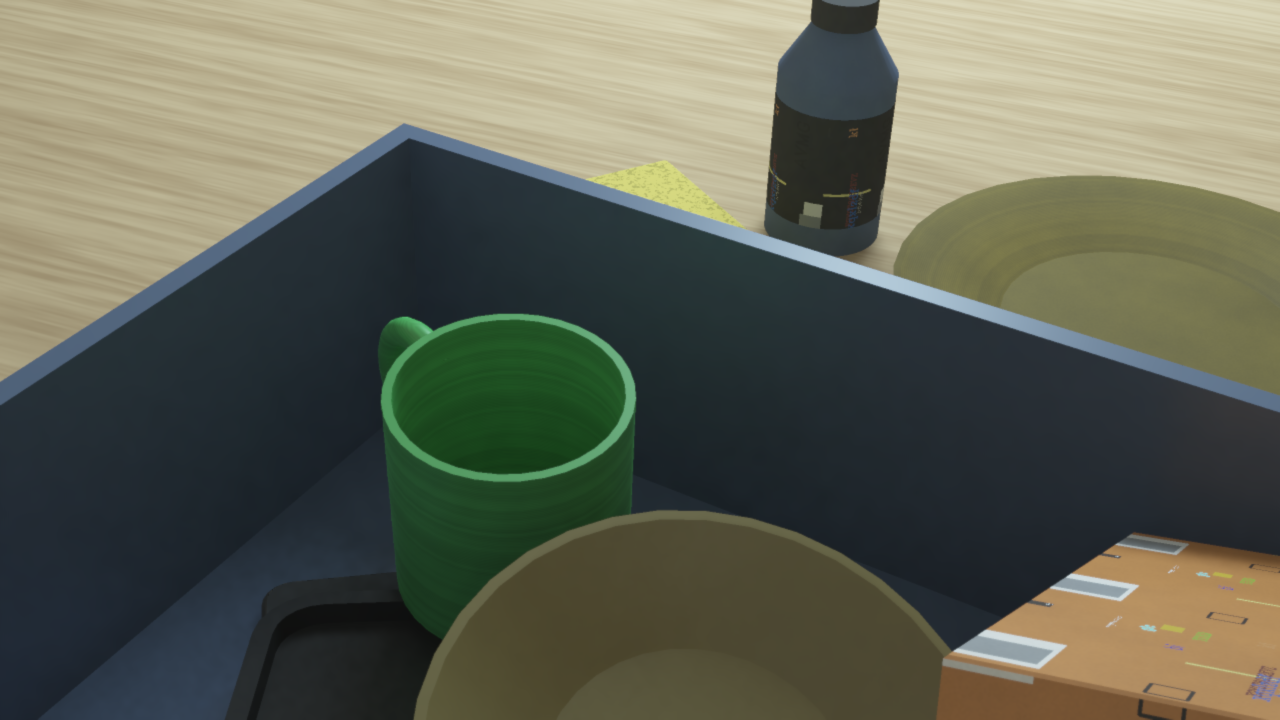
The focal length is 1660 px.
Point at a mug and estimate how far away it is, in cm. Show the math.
Pixel: (497, 425)
Edge pixels: (388, 480), (632, 465)
Size in the image = √((632 - 388)² + (480 - 465)²) = 244 px
True size ≈ 7.5 cm
Depth = focal length × true size / size in the image = 1660 × 7.5 / 244 = 51.0 cm
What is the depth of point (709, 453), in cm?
61.5
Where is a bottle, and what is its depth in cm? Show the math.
Pixel: (831, 131)
Edge pixels: (773, 120), (891, 132)
Size in the image = √((891 - 773)² + (132 - 120)²) = 119 px
True size ≈ 5.4 cm
Depth = focal length × true size / size in the image = 1660 × 5.4 / 119 = 75.3 cm
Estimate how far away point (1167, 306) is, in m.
0.75
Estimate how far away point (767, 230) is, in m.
0.80
